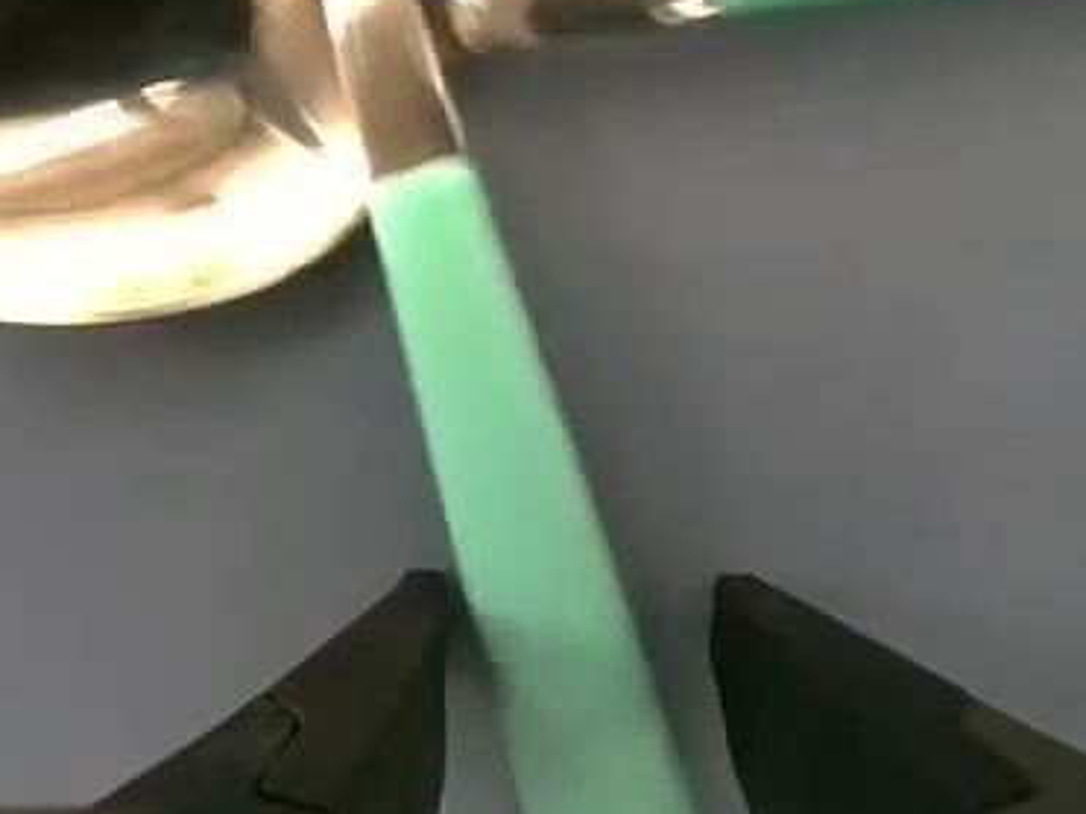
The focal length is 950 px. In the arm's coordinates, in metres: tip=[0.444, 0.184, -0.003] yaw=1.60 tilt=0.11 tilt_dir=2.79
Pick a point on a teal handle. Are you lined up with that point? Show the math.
Teal handle: pixel (507, 587)
Spot straight below the gripper: (587, 614)
Offset right in the picture: about -0.010 m
Offset up in the picture: about 0.009 m
Picture right, in the arm's axes = (cos(yaw), sin(yaw)) = (cos(1.60), sin(1.60)) = (-0.029, 1.000)
Picture up, in the arm's axes = (-sin(yaw), cos(yaw)) = (-1.000, -0.029)
Move = offset right * picture right + offset up * picture up = -0.010 * (-0.029, 1.000) + 0.009 * (-1.000, -0.029) = (-0.009, -0.010) m
Target = tip + move = (0.444, 0.184) + (-0.009, -0.010) = (0.435, 0.174) m
Length of the move = sqrt((-0.009)^2 + (-0.010)^2) = 0.013 m
Lined up (within 0.02 m)? 0.013 < 0.02, so yes
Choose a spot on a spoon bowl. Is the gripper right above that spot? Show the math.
Spoon bowl: pixel (24, 150)
Spot straight below the gripper: (587, 614)
Offset right in the picture: about -0.055 m
Offset up in the picture: about 0.051 m
Picture right, in the arm's axes = (cos(yaw), sin(yaw)) = (cos(1.60), sin(1.60)) = (-0.029, 1.000)
Picture up, in the arm's axes = (-sin(yaw), cos(yaw)) = (-1.000, -0.029)
Move = offset right * picture right + offset up * picture up = -0.055 * (-0.029, 1.000) + 0.051 * (-1.000, -0.029) = (-0.049, -0.056) m
Target = tip + move = (0.444, 0.184) + (-0.049, -0.056) = (0.395, 0.128) m
Length of the move = sqrt((-0.049)^2 + (-0.056)^2) = 0.074 m
Lined up (within 0.02 m)? 0.074 >= 0.02, so no
